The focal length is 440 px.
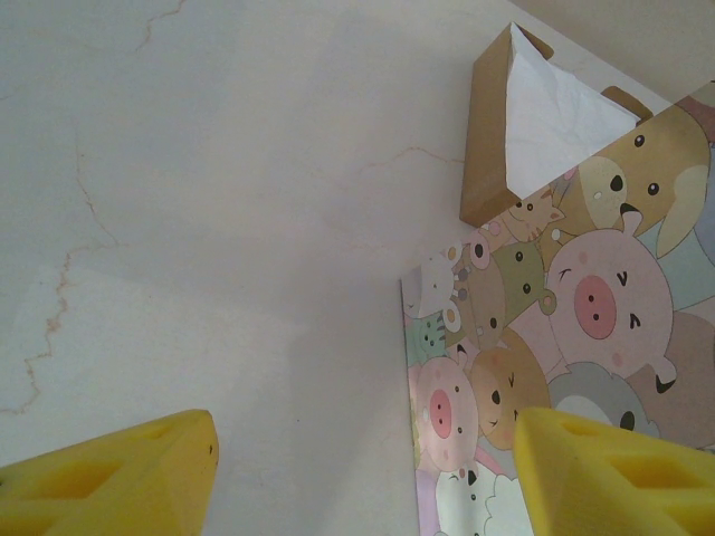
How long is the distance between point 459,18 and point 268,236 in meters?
0.363

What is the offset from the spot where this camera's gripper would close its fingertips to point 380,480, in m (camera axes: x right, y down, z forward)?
(0.013, 0.101, 0.185)

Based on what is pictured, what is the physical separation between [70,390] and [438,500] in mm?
218

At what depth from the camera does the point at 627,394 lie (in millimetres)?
168

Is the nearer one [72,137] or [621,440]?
[621,440]

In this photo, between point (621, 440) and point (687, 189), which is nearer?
point (621, 440)

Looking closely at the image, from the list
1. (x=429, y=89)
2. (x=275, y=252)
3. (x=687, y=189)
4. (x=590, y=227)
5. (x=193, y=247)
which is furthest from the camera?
(x=429, y=89)

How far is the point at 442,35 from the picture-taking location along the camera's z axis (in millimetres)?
463

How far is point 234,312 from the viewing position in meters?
0.273

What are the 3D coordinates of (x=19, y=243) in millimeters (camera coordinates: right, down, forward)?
(-183, -13, 235)

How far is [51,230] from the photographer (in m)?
0.244

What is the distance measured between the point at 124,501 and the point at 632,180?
19.3 centimetres

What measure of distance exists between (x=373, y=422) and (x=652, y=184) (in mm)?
209

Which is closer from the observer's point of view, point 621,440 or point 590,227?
point 621,440

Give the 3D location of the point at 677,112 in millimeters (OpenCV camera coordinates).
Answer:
(116, -56, 157)

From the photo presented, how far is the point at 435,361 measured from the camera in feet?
0.932

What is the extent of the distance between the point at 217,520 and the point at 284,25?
1.208 feet

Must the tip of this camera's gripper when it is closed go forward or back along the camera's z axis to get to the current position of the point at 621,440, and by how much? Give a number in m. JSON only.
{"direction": "back", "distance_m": 0.020}

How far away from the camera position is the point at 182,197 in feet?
0.928

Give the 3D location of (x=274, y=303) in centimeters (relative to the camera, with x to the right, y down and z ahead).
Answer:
(-5.5, 2.3, 28.7)

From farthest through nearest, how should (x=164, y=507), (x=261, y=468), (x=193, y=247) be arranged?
(x=193, y=247)
(x=261, y=468)
(x=164, y=507)

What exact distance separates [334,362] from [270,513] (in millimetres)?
94

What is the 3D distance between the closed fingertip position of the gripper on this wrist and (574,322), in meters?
0.136

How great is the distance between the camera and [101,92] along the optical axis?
11.10 inches

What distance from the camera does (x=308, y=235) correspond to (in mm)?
315

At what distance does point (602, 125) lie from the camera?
46.3 cm

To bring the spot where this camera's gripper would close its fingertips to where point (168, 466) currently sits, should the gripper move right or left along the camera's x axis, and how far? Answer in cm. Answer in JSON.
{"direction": "left", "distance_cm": 3.4}
